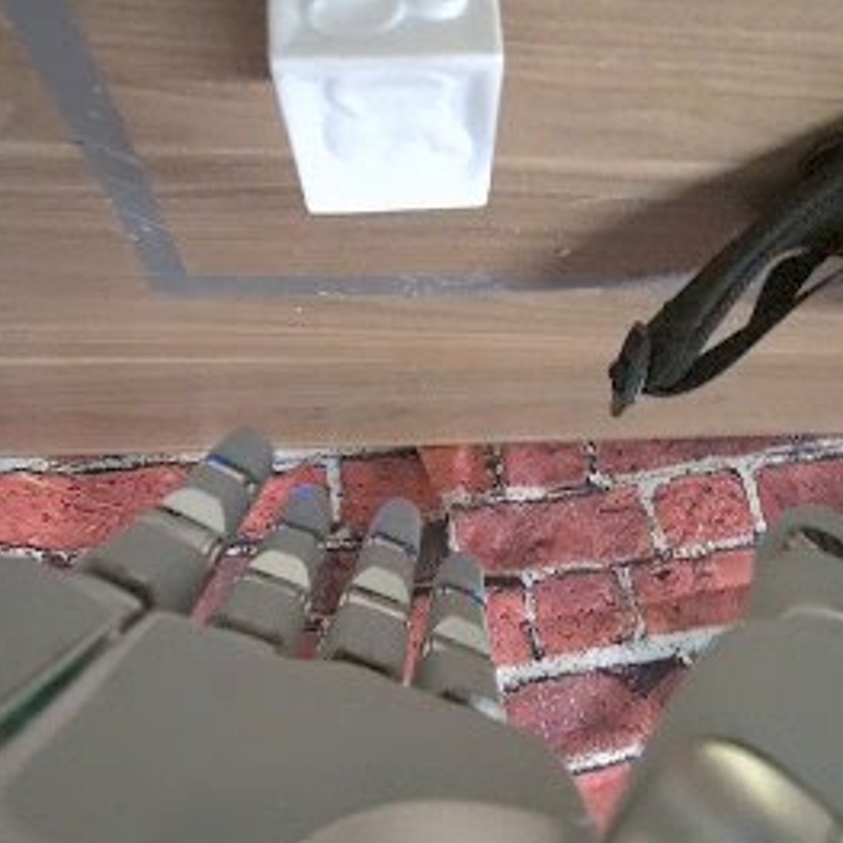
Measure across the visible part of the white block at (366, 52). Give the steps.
Actual size ~ 5.2 cm
Edges: (270, 52), (501, 52)
Apparent size = 501 - 270 = 231 px
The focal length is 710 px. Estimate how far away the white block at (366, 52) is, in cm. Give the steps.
Depth = focal length * actual size / apparent size = 710 * 5.2 / 231 = 16.0 cm
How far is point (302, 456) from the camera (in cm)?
61.0
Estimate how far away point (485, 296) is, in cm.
37.4
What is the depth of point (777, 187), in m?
0.303
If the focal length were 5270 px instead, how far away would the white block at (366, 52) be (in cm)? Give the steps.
Depth = focal length * actual size / apparent size = 5270 * 5.2 / 231 = 118.6 cm
